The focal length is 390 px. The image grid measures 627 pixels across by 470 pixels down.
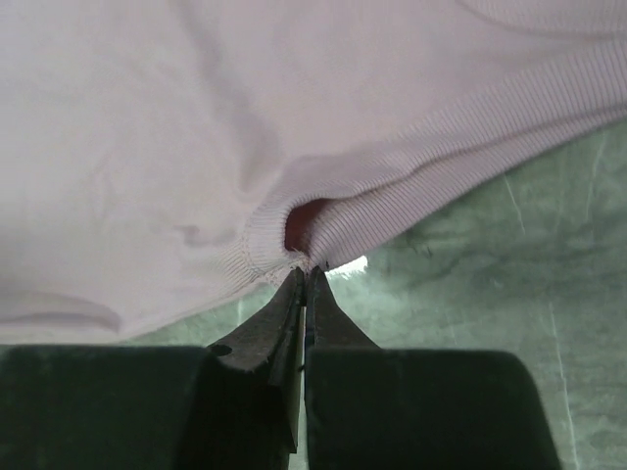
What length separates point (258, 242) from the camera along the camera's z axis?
177 mm

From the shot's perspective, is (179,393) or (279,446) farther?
(279,446)

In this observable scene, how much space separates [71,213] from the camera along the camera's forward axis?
0.246 metres

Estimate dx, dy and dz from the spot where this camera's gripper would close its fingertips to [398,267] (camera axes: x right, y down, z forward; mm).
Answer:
(42, -2, 35)

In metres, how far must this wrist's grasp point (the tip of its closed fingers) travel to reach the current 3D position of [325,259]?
0.027

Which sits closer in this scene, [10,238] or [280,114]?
[280,114]

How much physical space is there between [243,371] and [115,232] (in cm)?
22.9

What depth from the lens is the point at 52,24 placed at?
0.713ft

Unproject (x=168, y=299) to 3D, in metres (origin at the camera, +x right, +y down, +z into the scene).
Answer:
(-0.092, 0.040, 0.233)

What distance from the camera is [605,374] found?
0.541 feet

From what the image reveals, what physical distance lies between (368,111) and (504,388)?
0.515ft

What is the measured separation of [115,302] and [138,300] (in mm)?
22

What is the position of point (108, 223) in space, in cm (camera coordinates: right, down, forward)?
(-13.2, -0.6, 23.8)

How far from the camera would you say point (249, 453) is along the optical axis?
54 mm

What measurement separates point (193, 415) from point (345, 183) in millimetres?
140

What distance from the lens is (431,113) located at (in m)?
0.162

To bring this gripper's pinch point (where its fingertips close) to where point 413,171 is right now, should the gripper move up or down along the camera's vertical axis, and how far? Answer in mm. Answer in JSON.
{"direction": "up", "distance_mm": 44}

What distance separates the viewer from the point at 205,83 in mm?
195

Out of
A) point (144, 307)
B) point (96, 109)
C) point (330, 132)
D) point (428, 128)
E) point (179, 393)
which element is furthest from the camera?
point (144, 307)

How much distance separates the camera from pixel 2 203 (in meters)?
0.267

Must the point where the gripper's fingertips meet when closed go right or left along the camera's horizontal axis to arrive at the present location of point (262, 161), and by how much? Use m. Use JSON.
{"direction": "left", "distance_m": 0.024}

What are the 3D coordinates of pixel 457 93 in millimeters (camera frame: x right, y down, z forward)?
(56, -58, 158)

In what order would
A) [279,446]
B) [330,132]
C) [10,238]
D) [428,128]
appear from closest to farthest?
[279,446] → [428,128] → [330,132] → [10,238]

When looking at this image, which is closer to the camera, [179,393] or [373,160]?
[179,393]

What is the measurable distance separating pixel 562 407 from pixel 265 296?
0.153 m

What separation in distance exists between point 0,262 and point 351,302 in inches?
10.51

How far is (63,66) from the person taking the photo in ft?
0.728
